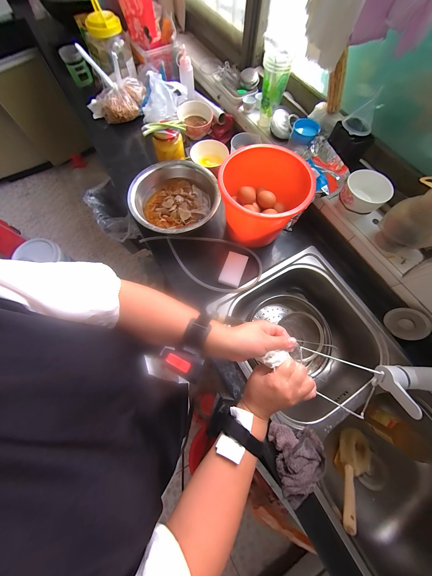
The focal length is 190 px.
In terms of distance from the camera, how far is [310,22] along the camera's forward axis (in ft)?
1.38

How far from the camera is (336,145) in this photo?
0.49 metres

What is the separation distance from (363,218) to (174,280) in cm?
56.1

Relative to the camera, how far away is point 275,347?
0.31 m

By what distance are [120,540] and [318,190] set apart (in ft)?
2.35

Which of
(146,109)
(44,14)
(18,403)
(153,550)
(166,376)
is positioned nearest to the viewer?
(18,403)

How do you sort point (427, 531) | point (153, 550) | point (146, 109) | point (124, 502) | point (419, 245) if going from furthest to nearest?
point (146, 109) > point (427, 531) > point (419, 245) > point (153, 550) > point (124, 502)

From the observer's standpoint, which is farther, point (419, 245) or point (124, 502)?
point (419, 245)

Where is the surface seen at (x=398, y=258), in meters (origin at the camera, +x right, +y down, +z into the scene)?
(0.473, -0.078, 0.496)

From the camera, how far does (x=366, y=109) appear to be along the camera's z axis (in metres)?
0.44

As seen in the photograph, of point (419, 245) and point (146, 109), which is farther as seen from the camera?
point (146, 109)

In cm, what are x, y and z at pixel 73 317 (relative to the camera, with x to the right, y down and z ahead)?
(-16.6, 3.4, 22.3)

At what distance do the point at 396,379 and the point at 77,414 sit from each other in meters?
0.58

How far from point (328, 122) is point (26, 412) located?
85.1 cm

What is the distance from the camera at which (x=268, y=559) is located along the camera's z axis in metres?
1.06

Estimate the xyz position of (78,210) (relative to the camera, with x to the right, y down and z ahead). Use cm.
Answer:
(-129.8, -72.8, 180.3)

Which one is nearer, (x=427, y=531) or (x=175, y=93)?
(x=427, y=531)

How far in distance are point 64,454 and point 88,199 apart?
0.95 metres

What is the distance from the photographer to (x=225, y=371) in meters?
0.47

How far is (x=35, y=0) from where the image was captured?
1008 millimetres

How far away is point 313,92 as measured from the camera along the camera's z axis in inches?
23.53

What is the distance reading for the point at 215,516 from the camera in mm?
243

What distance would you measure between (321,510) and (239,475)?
0.34 m
